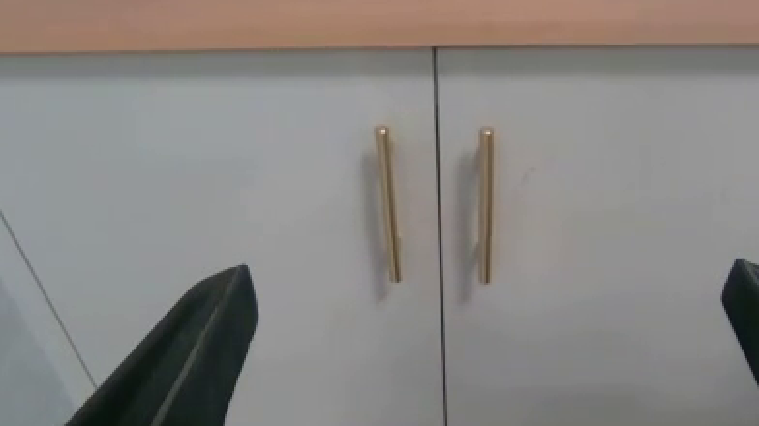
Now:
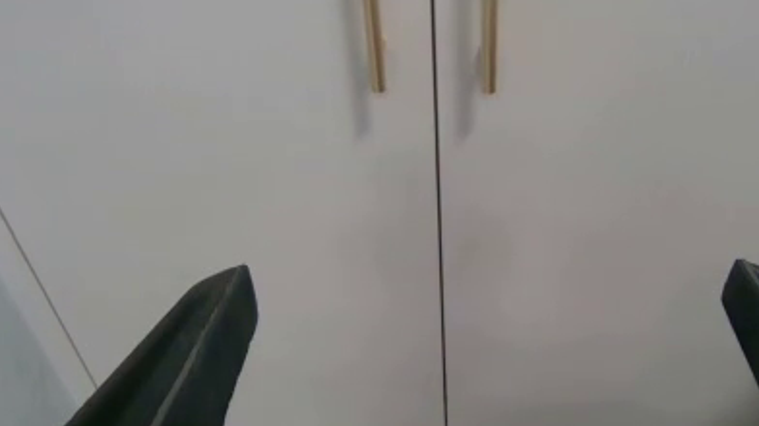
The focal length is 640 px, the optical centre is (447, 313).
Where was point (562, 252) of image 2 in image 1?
[547, 382]
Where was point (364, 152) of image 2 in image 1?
[381, 311]
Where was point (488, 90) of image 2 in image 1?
[484, 280]
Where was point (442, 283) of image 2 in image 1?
[445, 403]
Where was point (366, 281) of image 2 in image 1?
[381, 401]
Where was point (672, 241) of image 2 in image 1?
[639, 374]
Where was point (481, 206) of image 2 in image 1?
[478, 349]
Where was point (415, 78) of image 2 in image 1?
[424, 262]
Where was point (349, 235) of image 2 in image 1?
[367, 369]
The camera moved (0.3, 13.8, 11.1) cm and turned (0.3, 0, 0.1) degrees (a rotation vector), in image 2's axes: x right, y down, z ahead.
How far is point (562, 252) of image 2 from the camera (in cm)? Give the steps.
In image 1: (547, 382)
Lens distortion: small
Corrected for the turn = (547, 382) rotated by (-0.3, 0, -0.1) degrees = (547, 385)
Parallax in y = 385 − 252 = 133 px
Pixels from centre = 385 − 313 = 72 px
Depth = (focal length × move down − pixels from centre × move ahead) ÷ parallax = (640 × 13.8 − 72 × 11.1) ÷ 133 = (8832 − 799.2) ÷ 133 = 8032.8 ÷ 133 = 60.4 cm
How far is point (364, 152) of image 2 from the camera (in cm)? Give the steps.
In image 1: (381, 311)
Lens distortion: small
Corrected for the turn = (381, 311) rotated by (-0.3, 0, -0.1) degrees = (381, 314)
Parallax in y = 314 − 152 = 162 px
Pixels from centre = 314 − 313 = 1 px
Depth = (focal length × move down − pixels from centre × move ahead) ÷ parallax = (640 × 13.8 − 1 × 11.1) ÷ 162 = (8832 − 11.1) ÷ 162 = 8820.9 ÷ 162 = 54.4 cm
